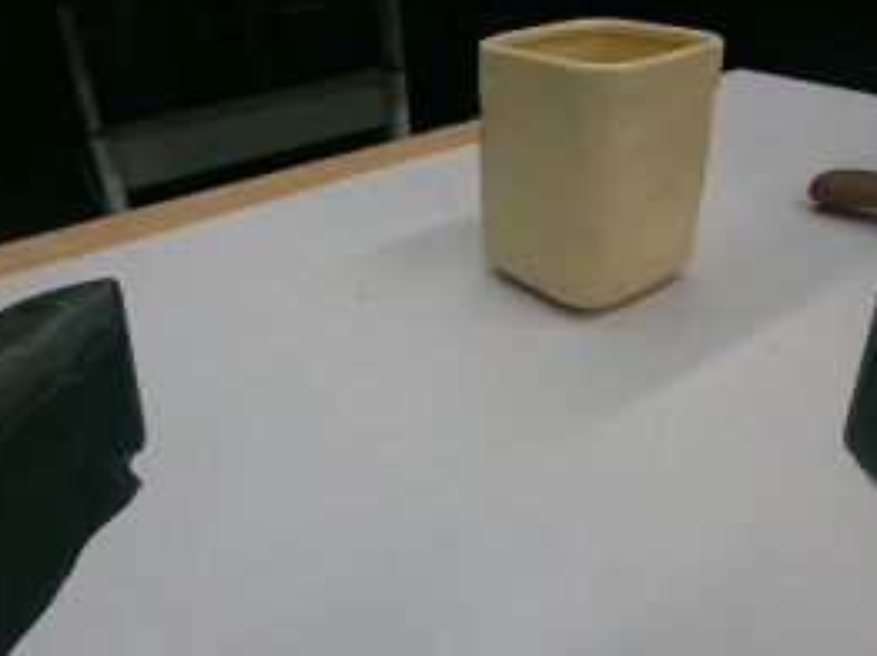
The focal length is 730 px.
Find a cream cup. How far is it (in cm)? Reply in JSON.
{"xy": [597, 162], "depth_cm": 28.6}
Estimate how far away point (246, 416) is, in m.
0.277
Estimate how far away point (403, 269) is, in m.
0.376
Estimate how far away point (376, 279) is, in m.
0.367
